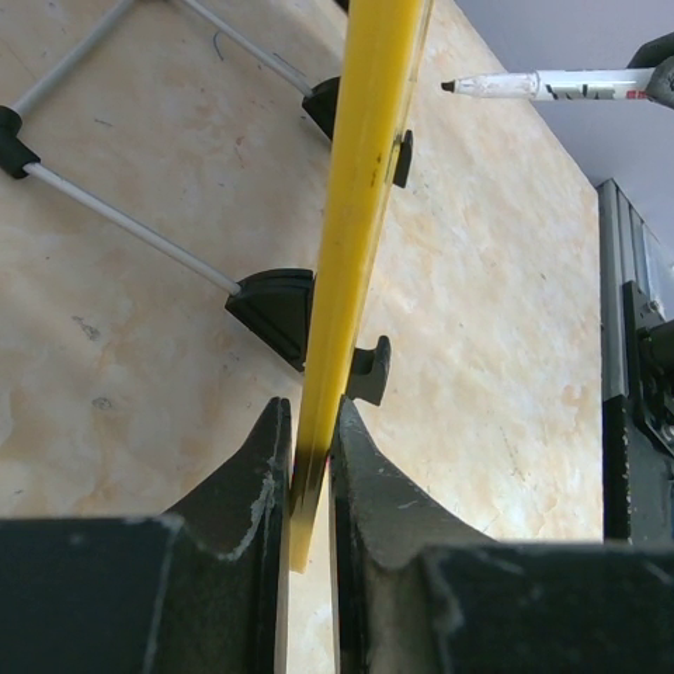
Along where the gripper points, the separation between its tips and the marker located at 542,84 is 12.3 cm.
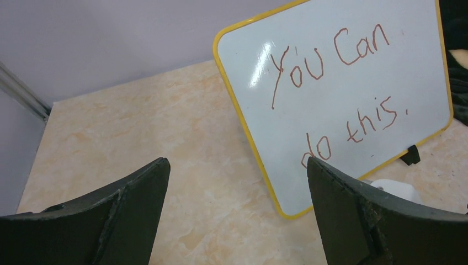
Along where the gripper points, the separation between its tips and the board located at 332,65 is 19.8 cm.
